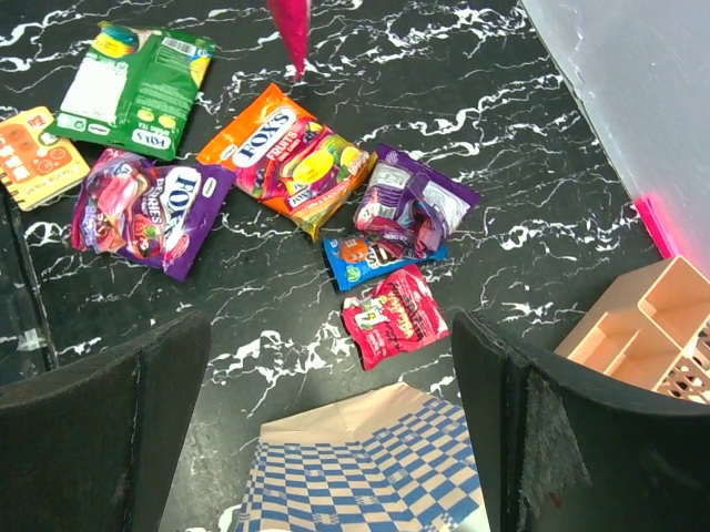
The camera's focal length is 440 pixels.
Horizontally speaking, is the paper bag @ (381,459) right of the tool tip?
Yes.

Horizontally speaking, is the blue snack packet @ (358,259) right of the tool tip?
Yes.

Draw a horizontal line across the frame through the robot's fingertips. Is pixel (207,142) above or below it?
Above.

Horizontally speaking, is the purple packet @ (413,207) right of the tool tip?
Yes.

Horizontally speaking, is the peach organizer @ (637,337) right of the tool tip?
Yes.

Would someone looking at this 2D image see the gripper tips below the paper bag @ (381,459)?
No.

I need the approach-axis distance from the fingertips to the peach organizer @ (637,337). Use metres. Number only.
0.148

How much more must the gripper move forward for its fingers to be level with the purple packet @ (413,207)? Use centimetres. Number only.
25.3

